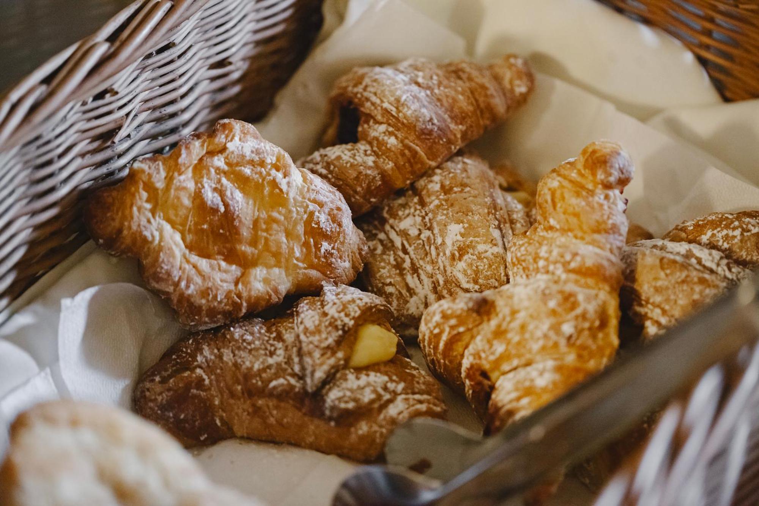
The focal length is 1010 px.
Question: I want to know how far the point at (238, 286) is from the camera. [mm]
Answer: 431 mm

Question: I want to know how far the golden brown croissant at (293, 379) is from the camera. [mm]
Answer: 417 mm

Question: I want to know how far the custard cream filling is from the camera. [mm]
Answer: 427 mm

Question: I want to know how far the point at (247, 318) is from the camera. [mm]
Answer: 442 mm

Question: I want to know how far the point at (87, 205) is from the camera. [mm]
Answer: 416 mm

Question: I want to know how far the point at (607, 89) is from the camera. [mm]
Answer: 556 mm

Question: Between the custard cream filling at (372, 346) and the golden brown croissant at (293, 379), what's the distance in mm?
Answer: 36 mm

